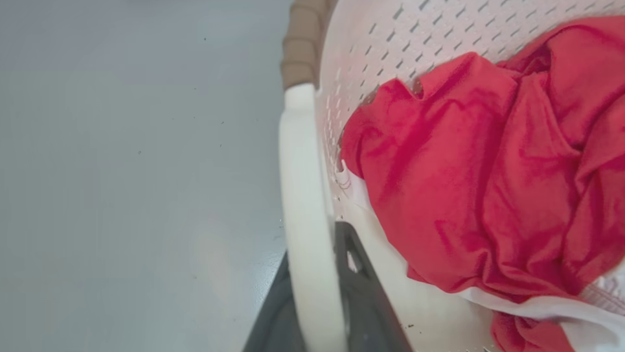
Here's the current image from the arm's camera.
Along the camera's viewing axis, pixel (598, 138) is 17.9 cm out.
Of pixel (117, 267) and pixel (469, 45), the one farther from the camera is pixel (117, 267).
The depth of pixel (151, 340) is 40.5 cm.
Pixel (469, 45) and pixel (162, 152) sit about 38.1 cm from each other.
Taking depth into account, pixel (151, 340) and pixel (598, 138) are 49.7 cm apart.
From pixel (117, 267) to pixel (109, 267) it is 1.0 cm.
